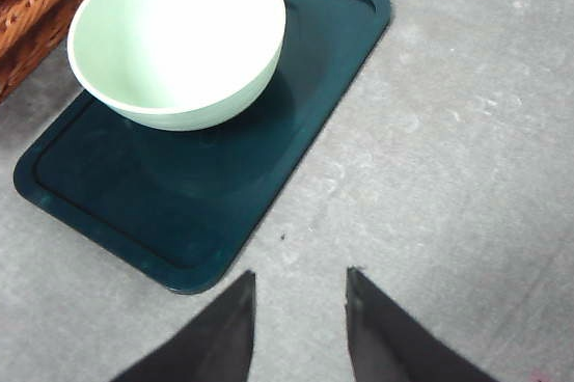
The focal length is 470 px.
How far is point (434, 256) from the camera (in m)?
0.279
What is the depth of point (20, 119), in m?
0.339
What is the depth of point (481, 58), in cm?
34.2
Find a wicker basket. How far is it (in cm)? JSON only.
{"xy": [28, 23], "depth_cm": 30.3}
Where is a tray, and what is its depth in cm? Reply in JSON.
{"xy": [173, 201], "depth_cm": 29.9}
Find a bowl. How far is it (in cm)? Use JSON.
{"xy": [173, 41], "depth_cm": 34.0}
